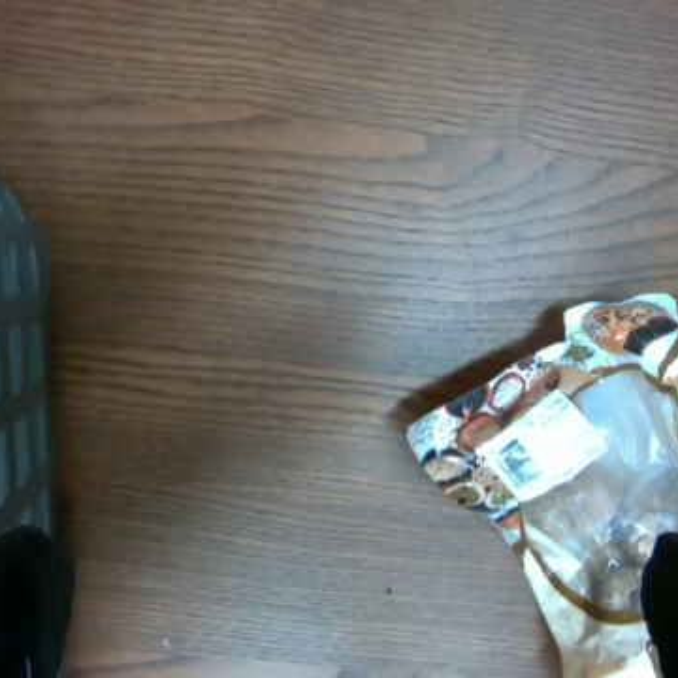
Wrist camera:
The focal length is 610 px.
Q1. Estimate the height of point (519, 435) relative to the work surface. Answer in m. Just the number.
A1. 0.032

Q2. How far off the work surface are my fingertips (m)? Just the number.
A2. 0.222

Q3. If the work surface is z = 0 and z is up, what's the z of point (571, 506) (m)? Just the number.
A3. 0.031

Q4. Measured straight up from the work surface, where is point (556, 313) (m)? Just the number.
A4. 0.000

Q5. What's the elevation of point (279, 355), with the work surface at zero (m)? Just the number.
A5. 0.000

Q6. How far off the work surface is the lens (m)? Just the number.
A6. 0.313

